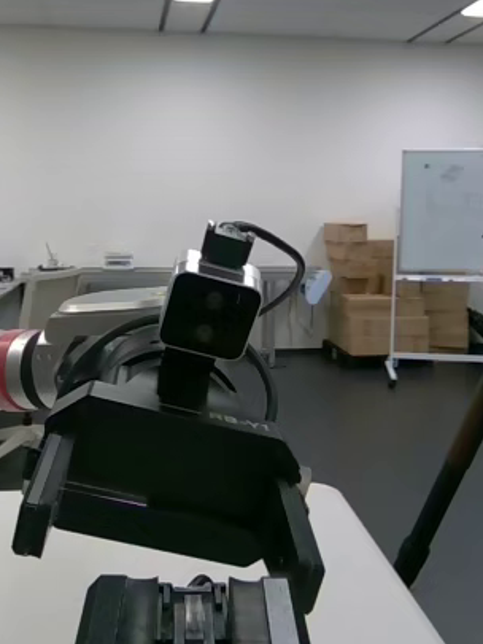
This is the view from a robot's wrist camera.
The 3D distance between the point at x=361, y=436 and the point at x=151, y=56 comes to 11ft.
The range from the camera to the point at x=62, y=166 is 16ft.
The depth of the point at x=115, y=58 is 16ft.
The range from the camera to the point at x=167, y=61 is 16ft.
